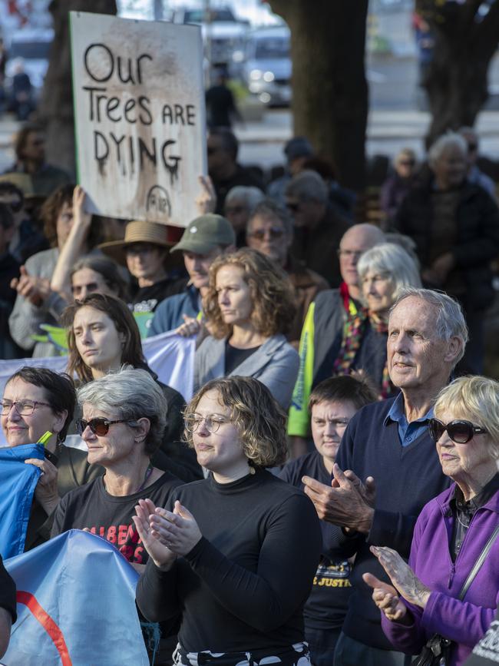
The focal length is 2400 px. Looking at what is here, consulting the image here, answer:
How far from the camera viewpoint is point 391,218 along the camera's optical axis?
2475 centimetres

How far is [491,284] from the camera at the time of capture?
18625 millimetres

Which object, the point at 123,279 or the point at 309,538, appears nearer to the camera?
the point at 309,538

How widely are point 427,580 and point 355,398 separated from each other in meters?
2.71

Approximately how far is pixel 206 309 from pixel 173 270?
10.4ft

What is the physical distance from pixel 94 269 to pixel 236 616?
5.67m

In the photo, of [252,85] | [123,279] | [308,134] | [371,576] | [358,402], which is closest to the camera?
[371,576]

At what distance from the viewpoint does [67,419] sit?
10047mm

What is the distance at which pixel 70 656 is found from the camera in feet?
27.0

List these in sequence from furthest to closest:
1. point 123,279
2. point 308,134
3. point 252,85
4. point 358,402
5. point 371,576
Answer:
point 252,85 → point 308,134 → point 123,279 → point 358,402 → point 371,576

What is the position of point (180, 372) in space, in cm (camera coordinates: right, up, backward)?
(-35, -20, -1230)

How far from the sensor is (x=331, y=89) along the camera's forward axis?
26.9 m

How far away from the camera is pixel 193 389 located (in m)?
12.2

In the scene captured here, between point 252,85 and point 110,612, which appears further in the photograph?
point 252,85

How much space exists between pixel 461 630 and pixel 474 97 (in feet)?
86.8

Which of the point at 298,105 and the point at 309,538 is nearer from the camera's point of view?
the point at 309,538

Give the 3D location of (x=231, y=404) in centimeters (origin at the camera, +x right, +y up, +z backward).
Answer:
(-6, -24, -810)

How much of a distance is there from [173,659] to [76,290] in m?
5.04

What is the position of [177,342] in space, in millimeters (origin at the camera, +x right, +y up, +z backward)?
(-374, -52, -12531)

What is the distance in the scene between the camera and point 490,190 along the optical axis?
22172mm

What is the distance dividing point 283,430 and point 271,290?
11.7 feet

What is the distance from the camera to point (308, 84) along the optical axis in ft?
88.8

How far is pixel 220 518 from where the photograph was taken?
786 centimetres
